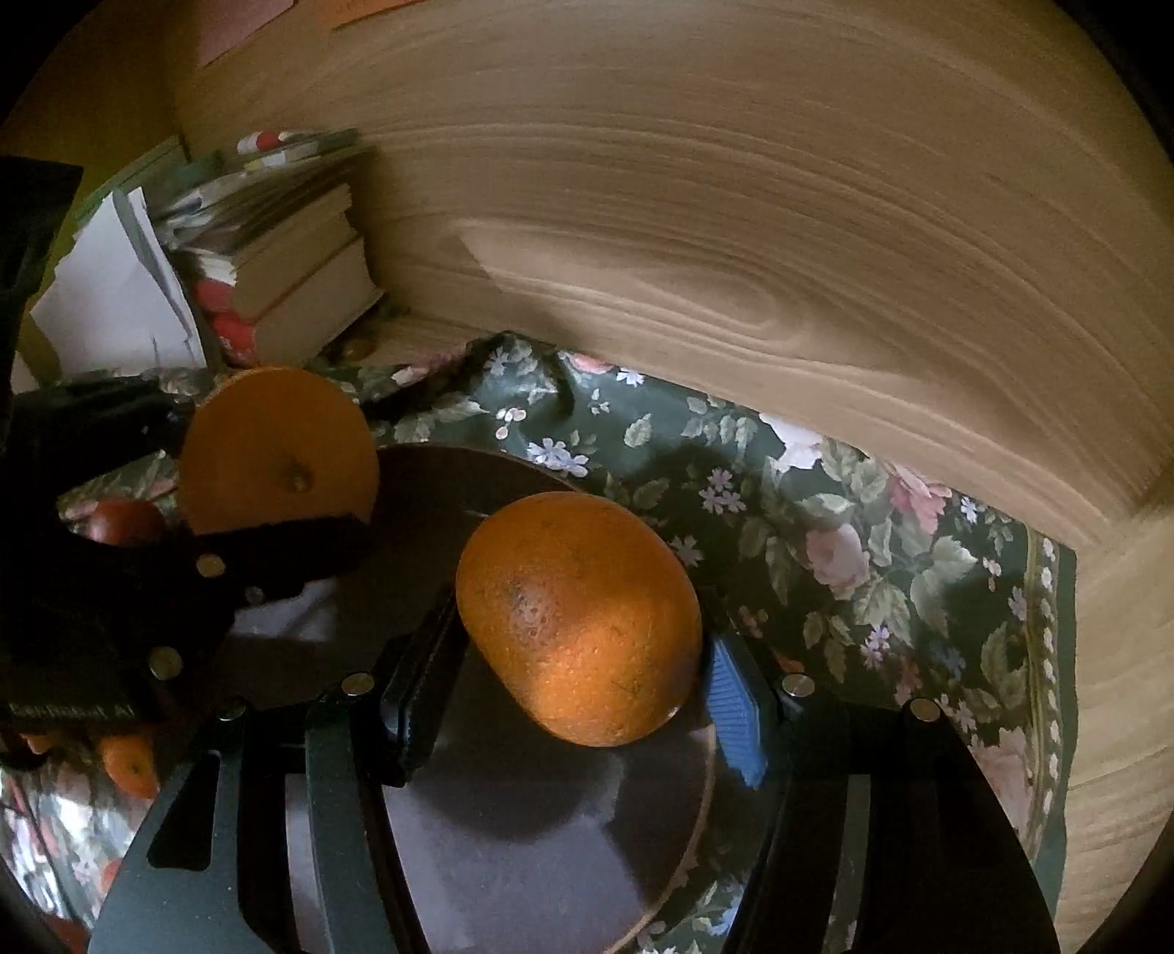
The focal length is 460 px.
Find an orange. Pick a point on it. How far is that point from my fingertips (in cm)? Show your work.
Where the fingertips would meet: at (578, 612), depth ≈ 12.9 cm
Orange: at (577, 604), depth ≈ 8.2 cm
Forward = object depth − fingertip depth = 8.2 − 12.9 = -4.7 cm
Right of the fingertips ≈ -0.1 cm
Down from the fingertips ≈ -1.5 cm
Total distance = √(forward² + right² + down²) = √((-4.7)² + (-0.1)² + (-1.5)²) = 4.9 cm
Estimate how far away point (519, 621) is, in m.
0.08
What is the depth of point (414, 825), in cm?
10.0
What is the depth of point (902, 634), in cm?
14.9
